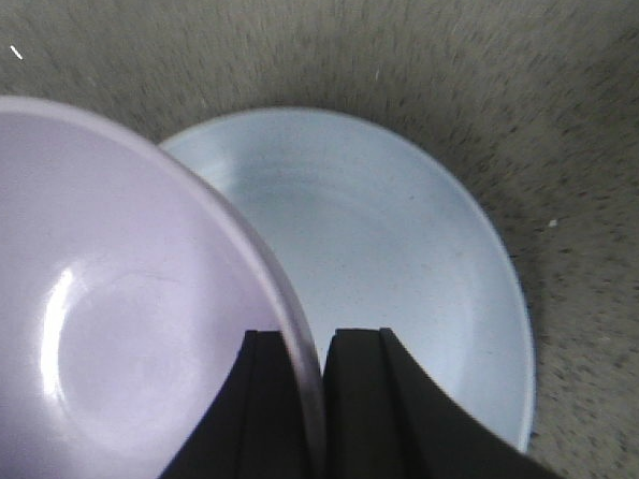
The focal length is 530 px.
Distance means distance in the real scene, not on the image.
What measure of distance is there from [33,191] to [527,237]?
199mm

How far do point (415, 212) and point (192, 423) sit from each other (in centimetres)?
13.5

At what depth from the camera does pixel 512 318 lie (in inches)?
8.44

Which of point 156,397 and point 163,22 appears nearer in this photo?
point 156,397

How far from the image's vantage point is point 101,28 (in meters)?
0.33

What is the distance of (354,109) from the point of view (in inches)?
10.95

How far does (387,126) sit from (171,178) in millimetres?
162

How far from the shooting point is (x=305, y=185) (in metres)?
0.26

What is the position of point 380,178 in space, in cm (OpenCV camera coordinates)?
(2.8, -2.8, 24.5)

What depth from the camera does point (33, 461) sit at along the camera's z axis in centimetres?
15.3

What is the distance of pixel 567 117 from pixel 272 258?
0.20 metres

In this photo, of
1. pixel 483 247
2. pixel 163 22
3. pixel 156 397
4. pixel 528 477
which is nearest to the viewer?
pixel 528 477

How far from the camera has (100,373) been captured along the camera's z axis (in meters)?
0.16

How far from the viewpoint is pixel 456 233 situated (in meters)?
0.23

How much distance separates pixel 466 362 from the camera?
0.735 ft

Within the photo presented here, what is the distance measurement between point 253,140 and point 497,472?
0.690 ft

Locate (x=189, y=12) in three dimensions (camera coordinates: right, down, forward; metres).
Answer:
(-0.079, -0.138, 0.320)

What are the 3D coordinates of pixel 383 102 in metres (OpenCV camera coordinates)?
(0.034, -0.071, 0.275)

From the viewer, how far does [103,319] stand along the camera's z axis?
15.8 cm

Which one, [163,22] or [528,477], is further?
[163,22]

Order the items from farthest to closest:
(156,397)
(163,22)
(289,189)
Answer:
(163,22) > (289,189) > (156,397)

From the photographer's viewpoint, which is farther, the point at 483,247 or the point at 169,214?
the point at 483,247

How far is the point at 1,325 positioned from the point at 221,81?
0.19m
